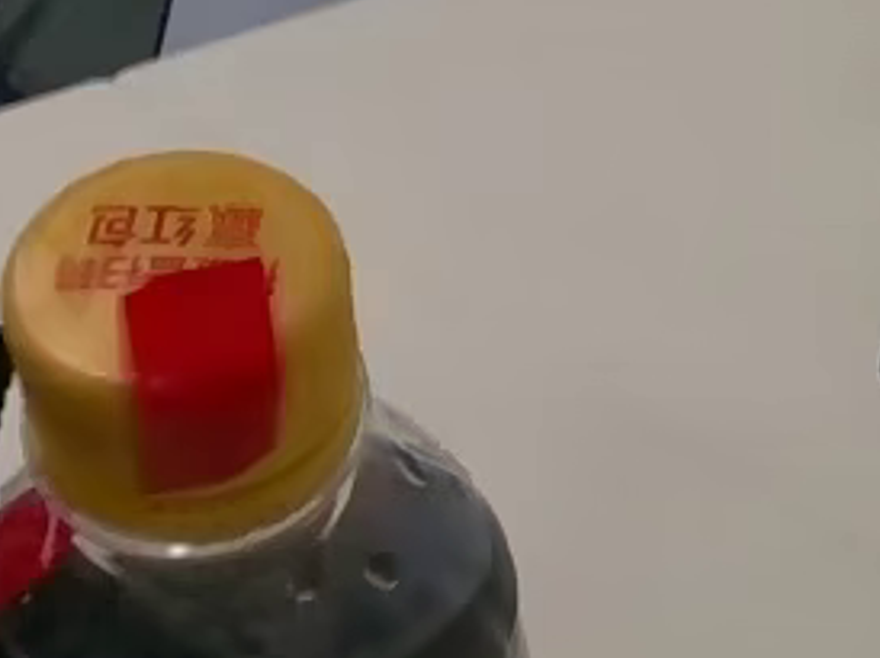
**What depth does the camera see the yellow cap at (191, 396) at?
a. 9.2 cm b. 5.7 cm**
a. 9.2 cm

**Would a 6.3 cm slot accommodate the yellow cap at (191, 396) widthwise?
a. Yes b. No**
a. Yes

